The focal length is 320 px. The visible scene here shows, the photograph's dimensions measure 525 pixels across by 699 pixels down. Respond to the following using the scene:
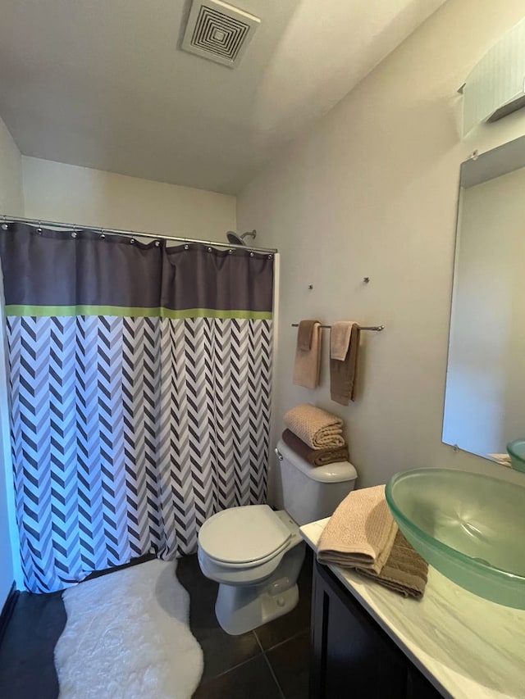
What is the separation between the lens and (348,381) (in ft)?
4.49

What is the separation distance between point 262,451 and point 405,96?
1924 mm

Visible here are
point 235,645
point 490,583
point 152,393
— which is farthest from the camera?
point 152,393

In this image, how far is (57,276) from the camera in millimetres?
1534

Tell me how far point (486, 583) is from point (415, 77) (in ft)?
4.88

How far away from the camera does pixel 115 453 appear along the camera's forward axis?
1.71m

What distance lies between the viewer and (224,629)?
4.68 ft

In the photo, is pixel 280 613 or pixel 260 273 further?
pixel 260 273

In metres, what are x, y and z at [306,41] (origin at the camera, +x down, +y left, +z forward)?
(-1.10, -0.16, 1.13)

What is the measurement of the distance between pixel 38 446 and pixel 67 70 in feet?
5.39

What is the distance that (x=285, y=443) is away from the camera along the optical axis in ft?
5.24

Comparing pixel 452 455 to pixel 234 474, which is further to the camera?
pixel 234 474

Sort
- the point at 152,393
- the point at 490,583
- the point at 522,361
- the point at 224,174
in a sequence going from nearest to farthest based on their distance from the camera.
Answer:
the point at 490,583 → the point at 522,361 → the point at 152,393 → the point at 224,174

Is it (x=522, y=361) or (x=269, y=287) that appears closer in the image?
(x=522, y=361)

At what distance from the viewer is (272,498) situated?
219 centimetres

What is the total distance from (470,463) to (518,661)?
497 mm

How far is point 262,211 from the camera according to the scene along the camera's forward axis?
2141 millimetres

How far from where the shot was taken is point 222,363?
1927 mm

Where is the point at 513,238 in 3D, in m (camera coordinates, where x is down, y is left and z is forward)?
(-0.32, -0.71, 0.89)

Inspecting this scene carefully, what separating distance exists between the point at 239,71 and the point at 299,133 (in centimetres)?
51

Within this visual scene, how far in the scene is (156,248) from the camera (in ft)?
5.66

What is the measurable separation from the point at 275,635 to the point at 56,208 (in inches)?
105

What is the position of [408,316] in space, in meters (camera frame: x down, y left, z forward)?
(-0.12, -0.54, 1.16)
